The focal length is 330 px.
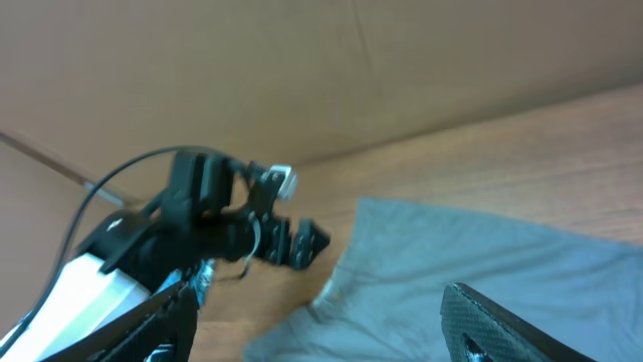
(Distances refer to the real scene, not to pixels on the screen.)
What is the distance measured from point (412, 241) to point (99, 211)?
95.6 cm

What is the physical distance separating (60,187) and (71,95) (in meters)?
0.405

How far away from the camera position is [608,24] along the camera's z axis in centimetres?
53.9

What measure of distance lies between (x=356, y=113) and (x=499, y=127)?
304 mm

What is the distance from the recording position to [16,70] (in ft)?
1.923

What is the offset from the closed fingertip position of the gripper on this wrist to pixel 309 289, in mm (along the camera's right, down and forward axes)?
(-17, 183, 554)

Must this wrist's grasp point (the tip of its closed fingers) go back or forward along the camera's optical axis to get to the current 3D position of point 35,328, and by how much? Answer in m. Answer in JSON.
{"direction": "forward", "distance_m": 0.158}

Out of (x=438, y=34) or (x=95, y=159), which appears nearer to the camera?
(x=438, y=34)

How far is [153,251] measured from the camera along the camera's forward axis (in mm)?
294

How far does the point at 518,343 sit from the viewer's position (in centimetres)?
6.1

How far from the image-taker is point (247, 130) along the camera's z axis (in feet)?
2.387

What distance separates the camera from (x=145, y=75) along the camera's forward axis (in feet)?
1.953

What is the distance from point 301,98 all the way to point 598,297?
57.7 cm

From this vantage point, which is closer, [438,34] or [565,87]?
[438,34]

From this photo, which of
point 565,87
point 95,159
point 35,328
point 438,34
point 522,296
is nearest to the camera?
point 35,328

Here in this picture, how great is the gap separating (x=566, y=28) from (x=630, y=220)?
326 millimetres

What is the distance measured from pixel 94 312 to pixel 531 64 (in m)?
0.742

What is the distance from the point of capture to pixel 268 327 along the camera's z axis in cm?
63.6

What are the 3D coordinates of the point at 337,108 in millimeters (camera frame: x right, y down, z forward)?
(38, -148, 674)

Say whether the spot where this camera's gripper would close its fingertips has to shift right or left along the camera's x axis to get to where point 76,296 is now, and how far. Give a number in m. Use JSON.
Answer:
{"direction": "left", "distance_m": 0.196}

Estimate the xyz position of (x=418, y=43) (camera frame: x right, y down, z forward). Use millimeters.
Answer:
(170, -231, 551)

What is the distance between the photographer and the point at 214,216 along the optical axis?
372 mm

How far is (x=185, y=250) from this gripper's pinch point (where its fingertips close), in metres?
0.270

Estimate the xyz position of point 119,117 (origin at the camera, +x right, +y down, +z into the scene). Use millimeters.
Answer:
(-426, -133, 690)

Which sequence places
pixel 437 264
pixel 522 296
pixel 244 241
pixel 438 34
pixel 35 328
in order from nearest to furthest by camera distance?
pixel 35 328
pixel 244 241
pixel 522 296
pixel 438 34
pixel 437 264

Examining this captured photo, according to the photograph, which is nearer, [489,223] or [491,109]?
[489,223]

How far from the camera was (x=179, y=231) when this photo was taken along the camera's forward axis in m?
0.327
